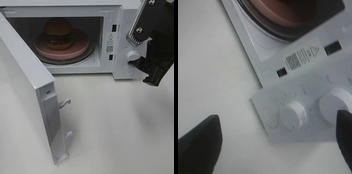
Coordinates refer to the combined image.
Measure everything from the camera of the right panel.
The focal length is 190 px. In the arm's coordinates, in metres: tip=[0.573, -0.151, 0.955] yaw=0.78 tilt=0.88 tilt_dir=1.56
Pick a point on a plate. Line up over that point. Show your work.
Plate: at (280, 7)
Where the gripper would land: (178, 120)
Error right in the picture ≈ 0.149 m
Error up in the picture ≈ 0.216 m
Picture right, in the arm's axes = (cos(yaw), sin(yaw)) = (cos(0.78), sin(0.78)) = (0.711, 0.703)
Picture up, in the arm's axes = (-sin(yaw), cos(yaw)) = (-0.703, 0.711)
Move = error right × picture right + error up × picture up = 0.149 × (0.711, 0.703) + 0.216 × (-0.703, 0.711) = (-0.046, 0.258) m
New position = tip + move = (0.573, -0.151) + (-0.046, 0.258) = (0.527, 0.107) m
Length of the move = √((-0.046)² + 0.258²) = 0.262 m
Lined up before moving (within 0.02 m)? 0.262 ≥ 0.02, so no
